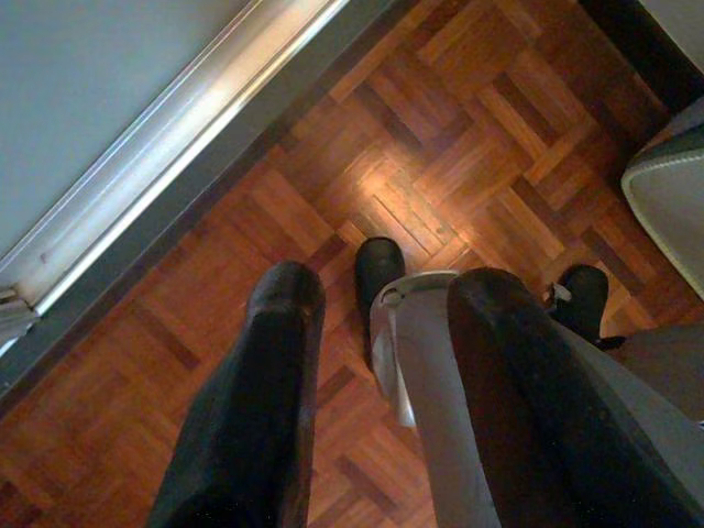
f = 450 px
Prompt: Could you check which is nearer to the camera, the spot at pixel (310, 212) or the spot at pixel (289, 23)?
Response: spot at pixel (289, 23)

Prompt: I want to know how far the parquet floor near (440, 143) is from the camera. (Unit: centimeters) Just the number.
Response: 61.4

Prompt: Is the gap between the camera and the spot at pixel (548, 414) smaller than 3 centimetres?
Response: no

Prompt: Find out if the spot at pixel (330, 491) is farther than 40 centimetres from the camera
Response: yes

Prompt: How far from the camera would you say the spot at pixel (286, 369) is in centimeters? Just the number.
Response: 6.5

Prompt: Find the depth of the spot at pixel (650, 235). (Unit: centimeters) Just the number.
Response: 59.4

Prompt: Please determine how far apart the parquet floor near (440, 143) and the spot at pixel (330, 491) are. (Unit: centimeters) Just the number.
Response: 52.5

